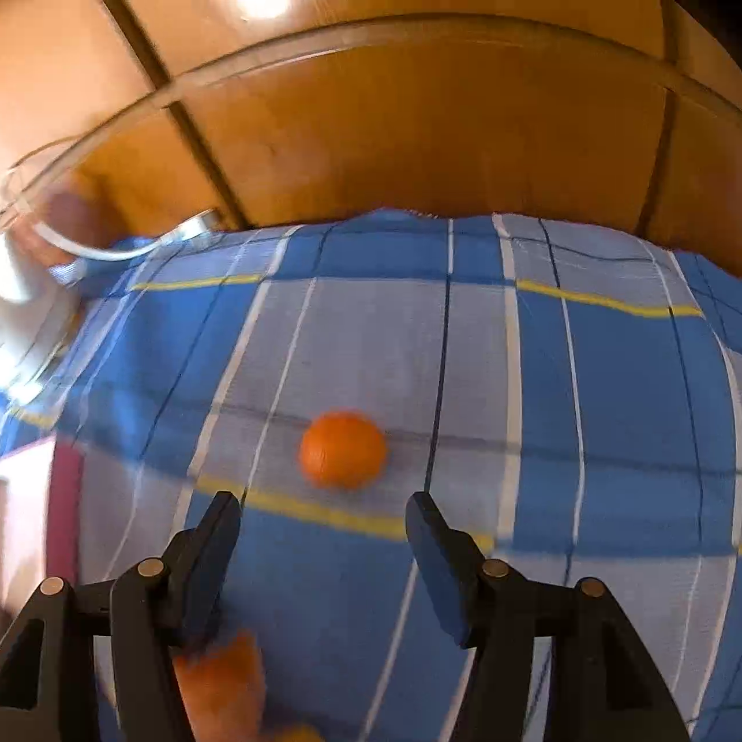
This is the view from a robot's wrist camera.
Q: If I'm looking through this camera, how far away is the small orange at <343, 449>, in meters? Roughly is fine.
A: Roughly 0.15 m.
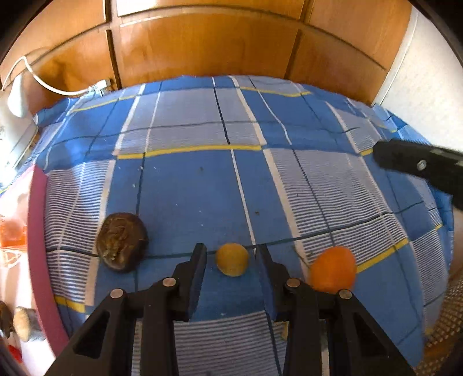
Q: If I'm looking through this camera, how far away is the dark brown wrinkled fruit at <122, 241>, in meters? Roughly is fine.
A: Roughly 0.10 m.
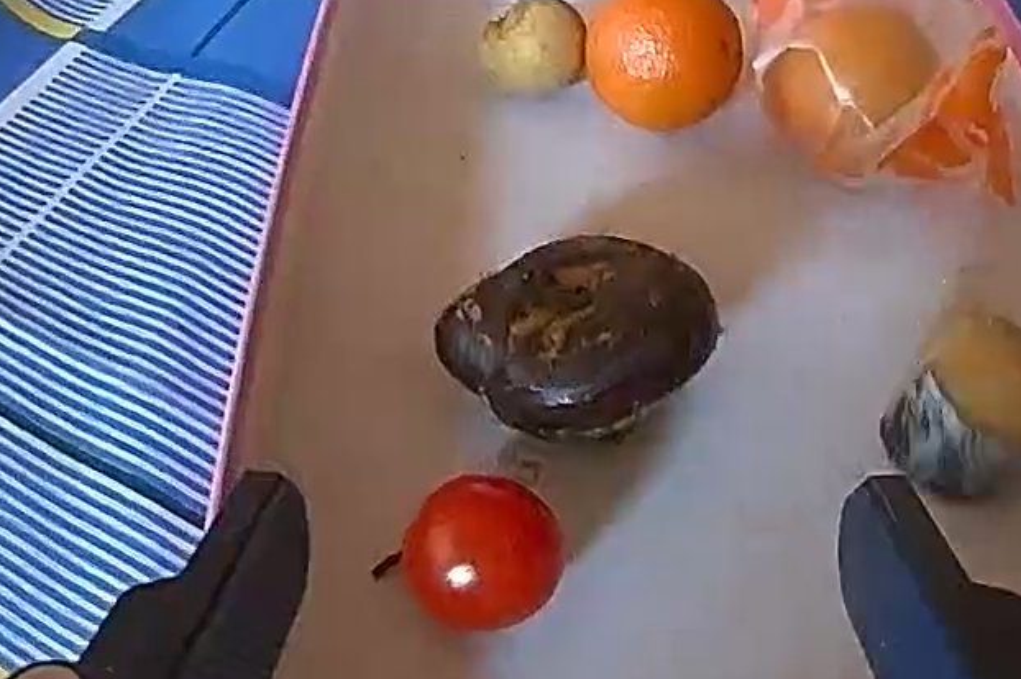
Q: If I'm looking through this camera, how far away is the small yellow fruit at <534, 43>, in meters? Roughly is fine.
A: Roughly 0.24 m.
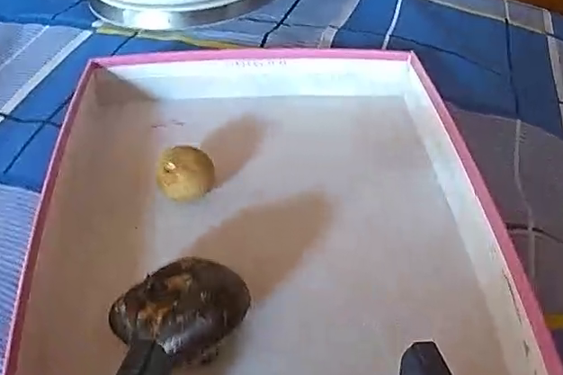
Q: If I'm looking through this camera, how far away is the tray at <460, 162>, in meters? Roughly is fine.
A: Roughly 0.25 m.
